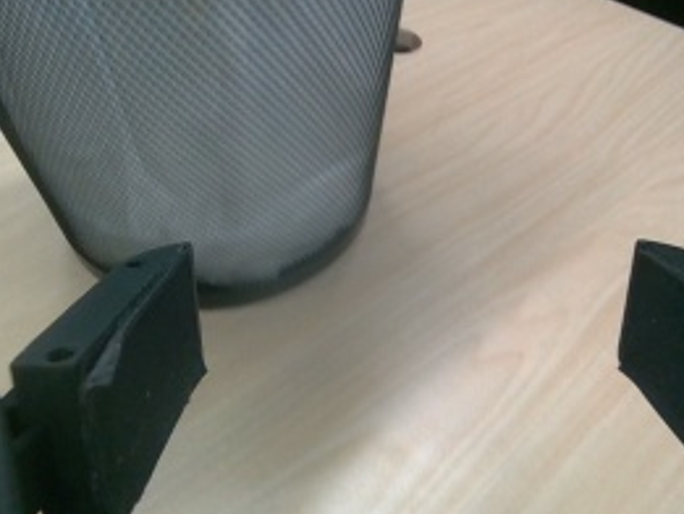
Relative to the camera, the spot at pixel x=614, y=494 sits at a depth of 9.8 inches.
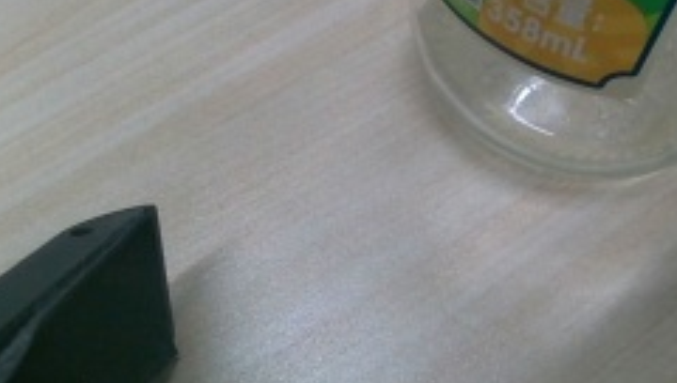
Relative to the camera, the spot at pixel x=165, y=235 sits at a depth of 4.4 inches.
